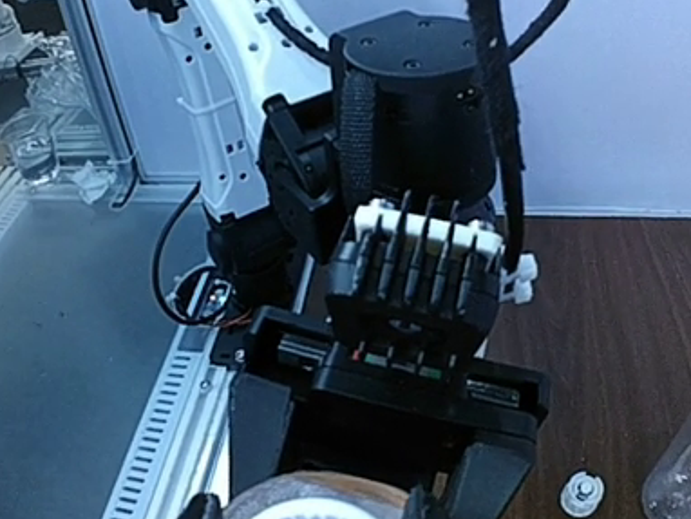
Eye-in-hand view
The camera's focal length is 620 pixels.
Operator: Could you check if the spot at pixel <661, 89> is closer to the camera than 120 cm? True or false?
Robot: True.
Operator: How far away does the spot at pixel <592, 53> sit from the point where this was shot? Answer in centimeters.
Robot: 62.9 cm, roughly.
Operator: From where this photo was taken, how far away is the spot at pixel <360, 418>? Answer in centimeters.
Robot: Its depth is about 18.0 cm.
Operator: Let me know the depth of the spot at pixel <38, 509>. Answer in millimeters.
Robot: Looks like 492 mm.
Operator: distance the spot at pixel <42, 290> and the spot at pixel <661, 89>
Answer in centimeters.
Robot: Roughly 79.2 cm.
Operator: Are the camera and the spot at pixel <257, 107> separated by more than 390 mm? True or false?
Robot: False.
